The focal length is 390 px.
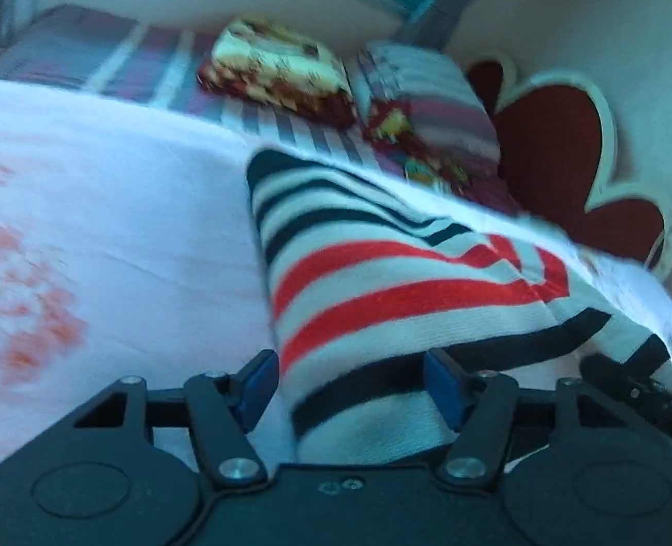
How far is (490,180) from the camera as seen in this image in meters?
1.42

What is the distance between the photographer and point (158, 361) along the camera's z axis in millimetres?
180

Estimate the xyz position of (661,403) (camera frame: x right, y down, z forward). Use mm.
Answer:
(160, 66, 133)

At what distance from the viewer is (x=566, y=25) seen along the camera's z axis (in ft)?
4.20

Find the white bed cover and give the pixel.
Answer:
(104,226)

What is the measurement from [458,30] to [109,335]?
198.8 centimetres

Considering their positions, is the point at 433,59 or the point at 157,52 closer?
the point at 157,52

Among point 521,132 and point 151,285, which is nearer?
point 151,285

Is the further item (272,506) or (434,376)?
(434,376)

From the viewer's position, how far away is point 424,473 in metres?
0.06

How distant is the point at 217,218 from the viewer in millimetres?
268

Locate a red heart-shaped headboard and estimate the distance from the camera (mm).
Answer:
[555,143], 1291 mm

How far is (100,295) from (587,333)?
0.901 feet

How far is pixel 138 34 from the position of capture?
1081mm

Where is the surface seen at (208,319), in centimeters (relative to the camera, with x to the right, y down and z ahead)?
(-7.3, 2.7, 21.3)

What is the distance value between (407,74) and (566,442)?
1.49 meters

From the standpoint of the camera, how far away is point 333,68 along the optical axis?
1.18m

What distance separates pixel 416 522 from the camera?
0.164 feet

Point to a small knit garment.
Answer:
(404, 277)

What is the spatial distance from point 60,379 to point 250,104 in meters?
1.05
